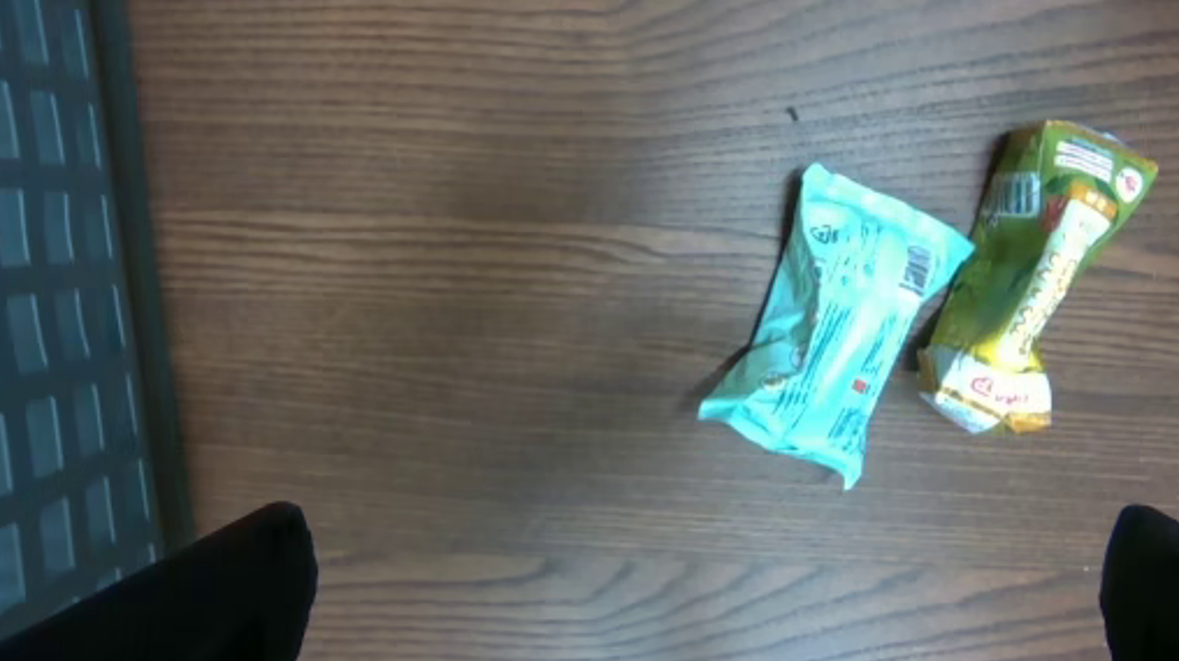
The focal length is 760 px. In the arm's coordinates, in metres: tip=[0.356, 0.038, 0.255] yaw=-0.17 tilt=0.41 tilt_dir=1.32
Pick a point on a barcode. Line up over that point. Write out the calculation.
Barcode: pixel (1010, 200)
Going straight down, the gripper lands at: (676, 323)
Error right in the image ≈ 0.144 m
Error up in the image ≈ 0.058 m
Image right, in the arm's axes = (cos(yaw), sin(yaw)) = (cos(-0.17), sin(-0.17)) = (0.986, -0.169)
Image up, in the arm's axes = (-sin(yaw), cos(yaw)) = (0.169, 0.986)
Move = error right * image right + error up * image up = 0.144 * (0.986, -0.169) + 0.058 * (0.169, 0.986) = (0.152, 0.033) m
Target = tip + move = (0.356, 0.038) + (0.152, 0.033) = (0.508, 0.071) m
Length of the move = sqrt(0.152^2 + 0.033^2) = 0.156 m
Lined up before the move (within 0.02 m)? 0.156 >= 0.02, so no
